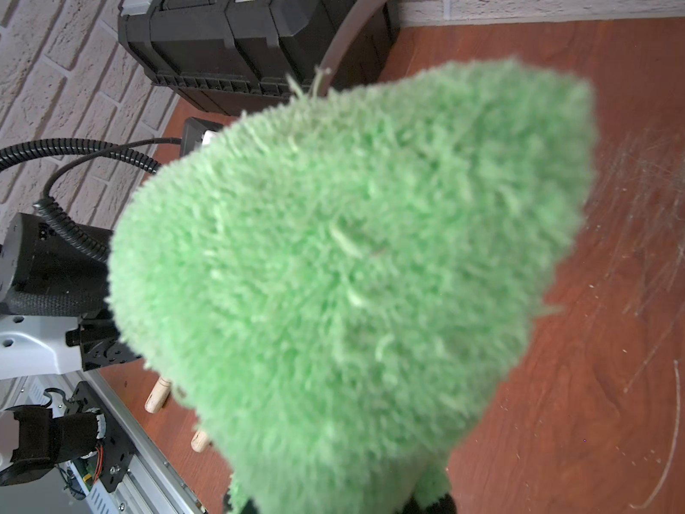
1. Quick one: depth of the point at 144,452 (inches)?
17.4 in
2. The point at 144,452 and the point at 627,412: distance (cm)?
60.2 cm
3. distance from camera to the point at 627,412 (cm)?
25.6 cm
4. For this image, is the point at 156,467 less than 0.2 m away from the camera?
no
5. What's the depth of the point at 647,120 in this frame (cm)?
29.5 cm
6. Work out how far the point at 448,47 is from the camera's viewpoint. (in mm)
407 mm
